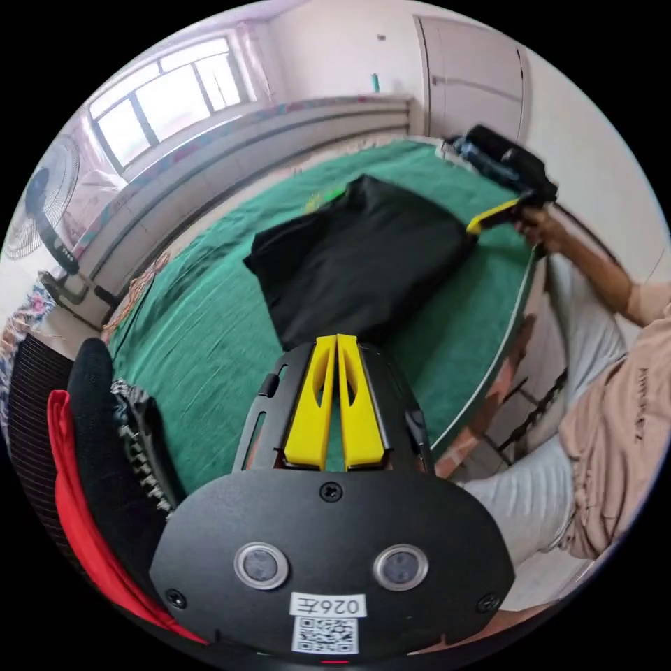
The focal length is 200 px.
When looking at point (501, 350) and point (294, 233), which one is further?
point (294, 233)

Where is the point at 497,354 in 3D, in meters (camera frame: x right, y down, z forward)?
(0.248, 0.018, 0.247)

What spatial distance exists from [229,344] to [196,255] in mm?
373

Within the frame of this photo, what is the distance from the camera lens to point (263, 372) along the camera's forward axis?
29.5 cm

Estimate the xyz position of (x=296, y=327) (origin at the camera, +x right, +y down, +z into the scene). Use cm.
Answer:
(-6.3, -2.4, 29.3)

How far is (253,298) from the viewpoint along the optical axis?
0.362 metres

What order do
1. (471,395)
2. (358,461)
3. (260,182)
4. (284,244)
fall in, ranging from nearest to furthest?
(358,461), (471,395), (284,244), (260,182)

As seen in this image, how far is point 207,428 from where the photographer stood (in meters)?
0.272

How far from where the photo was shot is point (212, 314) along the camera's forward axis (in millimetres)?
367

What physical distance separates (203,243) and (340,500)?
0.699m

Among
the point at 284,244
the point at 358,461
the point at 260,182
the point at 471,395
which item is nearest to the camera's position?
the point at 358,461

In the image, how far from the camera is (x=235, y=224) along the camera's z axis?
0.501 metres

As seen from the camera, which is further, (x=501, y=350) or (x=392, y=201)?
(x=392, y=201)

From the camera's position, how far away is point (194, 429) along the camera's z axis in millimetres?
275

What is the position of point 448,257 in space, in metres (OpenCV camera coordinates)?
(0.193, -0.149, 0.293)

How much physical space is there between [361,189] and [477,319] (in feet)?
1.407

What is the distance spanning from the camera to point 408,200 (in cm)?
37.2

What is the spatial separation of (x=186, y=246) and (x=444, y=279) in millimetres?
785

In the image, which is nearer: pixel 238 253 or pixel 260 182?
pixel 238 253

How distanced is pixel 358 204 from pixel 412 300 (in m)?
0.304

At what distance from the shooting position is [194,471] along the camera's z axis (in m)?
0.243

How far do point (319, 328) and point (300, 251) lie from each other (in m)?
0.178

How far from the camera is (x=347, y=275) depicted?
1.037ft
